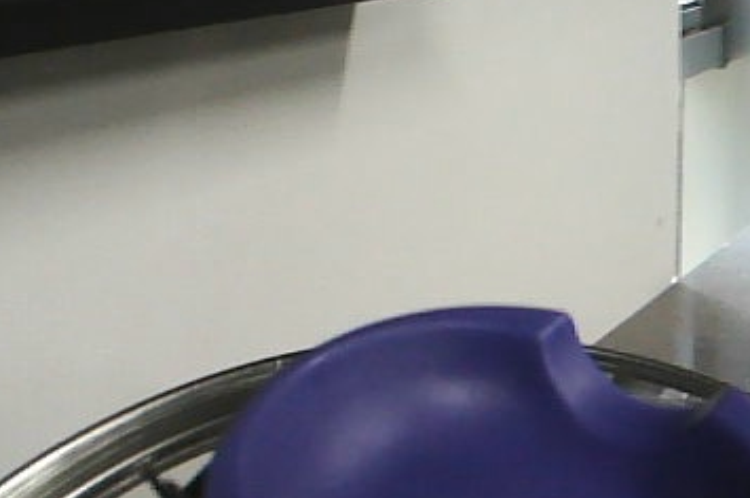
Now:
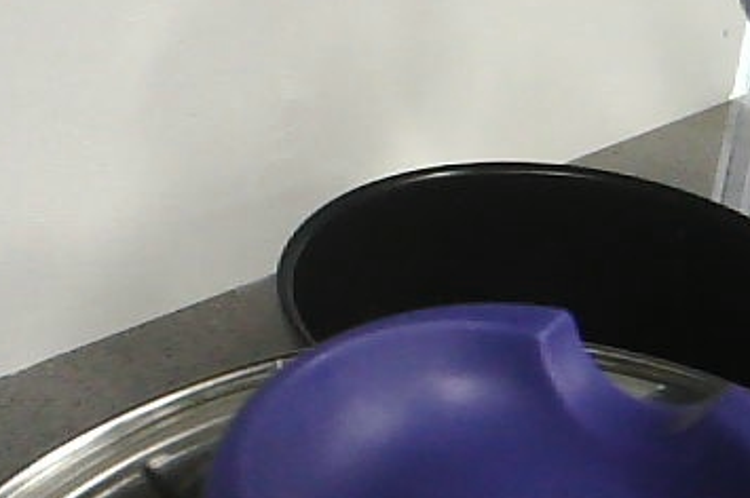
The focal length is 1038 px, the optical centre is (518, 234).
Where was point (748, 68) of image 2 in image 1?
[685, 254]
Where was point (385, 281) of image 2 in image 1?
out of view
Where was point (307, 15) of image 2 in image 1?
[250, 330]
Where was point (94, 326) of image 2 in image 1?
out of view
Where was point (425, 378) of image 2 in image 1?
moved
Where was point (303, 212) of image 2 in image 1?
out of view
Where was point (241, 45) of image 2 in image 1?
hidden
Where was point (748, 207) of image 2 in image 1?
hidden
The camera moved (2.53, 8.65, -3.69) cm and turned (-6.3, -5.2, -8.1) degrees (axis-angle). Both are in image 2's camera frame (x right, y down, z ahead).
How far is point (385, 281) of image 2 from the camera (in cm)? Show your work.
Same point in image 1: out of view, so can't triangulate
Estimated depth ~ 37.8 cm
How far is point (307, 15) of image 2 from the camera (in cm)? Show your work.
Same point in image 1: (250, 330)
Lens distortion: small
Without the rotation = (250, 330) rotated by (6.3, 5.2, 8.1) degrees = (346, 184)
Disparity in y = 184 - 15 = 169 px
Pixels from centre = 184 - 234 = -50 px
Depth = (focal length * move down - pixels from centre * move ahead) / disparity = (1038 * 8.65 - (-50) * (-3.69)) / 169 = (8978.7 - 184.5) / 169 = 8794.2 / 169 = 52.0 cm
